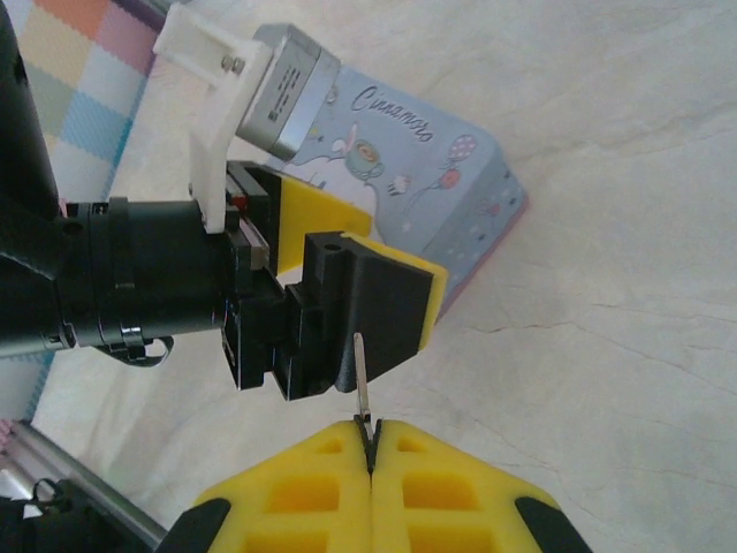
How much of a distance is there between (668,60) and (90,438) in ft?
2.227

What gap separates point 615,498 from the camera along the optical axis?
9.32 inches

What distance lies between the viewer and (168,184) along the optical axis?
0.611 m

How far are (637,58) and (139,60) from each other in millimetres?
810

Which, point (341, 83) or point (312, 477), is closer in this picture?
point (312, 477)

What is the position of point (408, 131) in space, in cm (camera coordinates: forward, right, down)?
(29.0, 2.9, -9.4)

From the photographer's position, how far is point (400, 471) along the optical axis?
71mm

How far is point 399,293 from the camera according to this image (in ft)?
0.551

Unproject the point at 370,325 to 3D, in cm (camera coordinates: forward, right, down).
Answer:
(16.7, 0.3, 1.7)

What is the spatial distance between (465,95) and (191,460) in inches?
16.32

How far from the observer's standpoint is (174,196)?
1.941 feet

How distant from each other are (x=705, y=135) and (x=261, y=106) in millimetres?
256

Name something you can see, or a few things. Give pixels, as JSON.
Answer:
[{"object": "key", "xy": [362, 375]}]

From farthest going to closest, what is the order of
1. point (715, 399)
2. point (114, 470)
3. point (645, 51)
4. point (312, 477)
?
point (114, 470), point (645, 51), point (715, 399), point (312, 477)

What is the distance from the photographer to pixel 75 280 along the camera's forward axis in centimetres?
15.4

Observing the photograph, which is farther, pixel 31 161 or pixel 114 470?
pixel 114 470

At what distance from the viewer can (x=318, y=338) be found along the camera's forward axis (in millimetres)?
167

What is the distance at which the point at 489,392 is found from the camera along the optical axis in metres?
0.290
